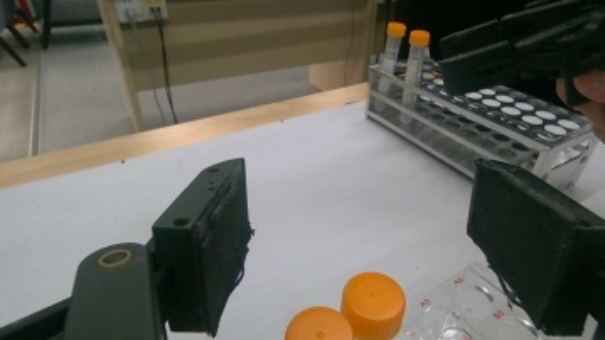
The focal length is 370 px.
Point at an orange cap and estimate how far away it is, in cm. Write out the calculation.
Location: (373, 295)
Edges: (341, 308), (405, 308)
Size in the image = 405 - 341 = 64 px
True size ≈ 2.0 cm
Depth = focal length × true size / size in the image = 370 × 2.0 / 64 = 11.6 cm
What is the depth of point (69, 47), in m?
3.144
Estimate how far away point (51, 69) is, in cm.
267.5
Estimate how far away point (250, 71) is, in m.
1.662
